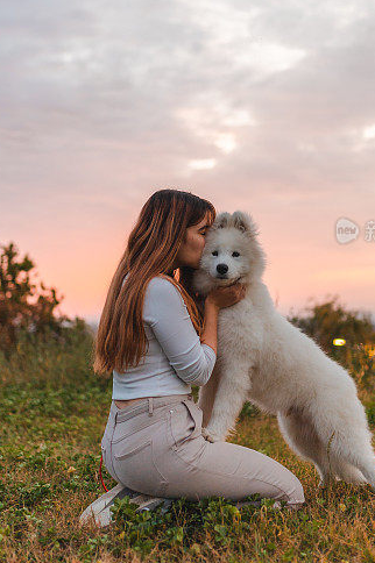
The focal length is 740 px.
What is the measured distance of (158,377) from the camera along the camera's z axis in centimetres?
389

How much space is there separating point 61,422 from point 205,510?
4.18 meters

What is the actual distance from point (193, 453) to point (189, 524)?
464 mm

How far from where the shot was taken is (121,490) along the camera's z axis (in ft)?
13.9

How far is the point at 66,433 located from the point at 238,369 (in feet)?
12.5

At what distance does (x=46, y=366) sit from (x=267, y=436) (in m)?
4.49

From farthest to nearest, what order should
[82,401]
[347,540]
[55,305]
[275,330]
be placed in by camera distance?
[55,305], [82,401], [275,330], [347,540]

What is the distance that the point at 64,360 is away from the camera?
1057 centimetres

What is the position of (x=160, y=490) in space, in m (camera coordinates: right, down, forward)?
(-0.14, 1.09, 3.94)

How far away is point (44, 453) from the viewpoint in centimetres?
604

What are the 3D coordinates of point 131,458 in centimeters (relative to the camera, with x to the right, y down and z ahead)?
(-29, 91, 387)

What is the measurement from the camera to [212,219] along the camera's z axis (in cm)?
434

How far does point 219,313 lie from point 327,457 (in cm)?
111

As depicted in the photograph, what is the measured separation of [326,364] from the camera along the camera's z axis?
172 inches

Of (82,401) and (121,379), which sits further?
(82,401)

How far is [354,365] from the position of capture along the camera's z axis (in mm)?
9155

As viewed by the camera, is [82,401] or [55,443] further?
[82,401]

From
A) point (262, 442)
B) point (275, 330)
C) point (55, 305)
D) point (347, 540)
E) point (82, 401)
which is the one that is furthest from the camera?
point (55, 305)

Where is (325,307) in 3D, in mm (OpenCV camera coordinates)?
(2046, 389, 10904)

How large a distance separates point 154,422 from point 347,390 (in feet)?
4.03

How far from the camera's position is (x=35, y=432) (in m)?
7.59

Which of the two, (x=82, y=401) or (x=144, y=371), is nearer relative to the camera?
(x=144, y=371)

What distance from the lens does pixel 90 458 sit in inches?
236
